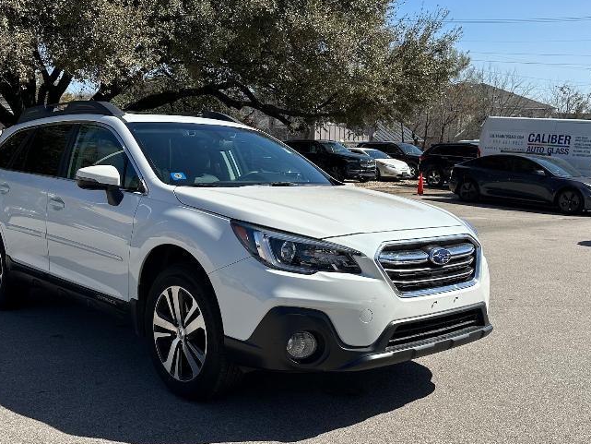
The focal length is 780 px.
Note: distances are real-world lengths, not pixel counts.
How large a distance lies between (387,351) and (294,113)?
19.8 metres

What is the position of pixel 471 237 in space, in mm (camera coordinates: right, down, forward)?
(1068, 95, 4809)

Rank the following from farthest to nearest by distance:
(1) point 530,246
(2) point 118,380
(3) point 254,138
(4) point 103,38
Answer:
(4) point 103,38 > (1) point 530,246 > (3) point 254,138 > (2) point 118,380

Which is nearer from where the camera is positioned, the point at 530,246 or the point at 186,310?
the point at 186,310

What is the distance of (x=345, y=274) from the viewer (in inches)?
162

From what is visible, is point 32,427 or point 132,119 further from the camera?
point 132,119

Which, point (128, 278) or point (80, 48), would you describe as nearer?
point (128, 278)

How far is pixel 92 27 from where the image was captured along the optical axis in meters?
16.0

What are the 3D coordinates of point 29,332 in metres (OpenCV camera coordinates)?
(-2.08, 0.87, 6.01)

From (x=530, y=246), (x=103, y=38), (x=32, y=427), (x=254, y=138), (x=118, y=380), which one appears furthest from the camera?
(x=103, y=38)

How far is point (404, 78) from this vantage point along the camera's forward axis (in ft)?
77.9

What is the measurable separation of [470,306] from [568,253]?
7391 millimetres

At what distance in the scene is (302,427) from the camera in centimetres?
426

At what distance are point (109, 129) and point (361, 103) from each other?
1843 centimetres

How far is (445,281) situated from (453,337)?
1.05 ft

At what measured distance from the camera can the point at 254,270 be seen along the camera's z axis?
13.4ft

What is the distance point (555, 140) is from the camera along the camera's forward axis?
22.0 m

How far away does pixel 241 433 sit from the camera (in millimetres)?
4149

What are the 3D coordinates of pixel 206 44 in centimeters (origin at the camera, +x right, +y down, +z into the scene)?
(-215, -425, 1869)

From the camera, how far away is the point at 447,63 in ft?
79.5

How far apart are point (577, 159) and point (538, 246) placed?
407 inches

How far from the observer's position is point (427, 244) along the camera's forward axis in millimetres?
4441

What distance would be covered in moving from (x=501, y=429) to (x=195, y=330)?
1.79 metres
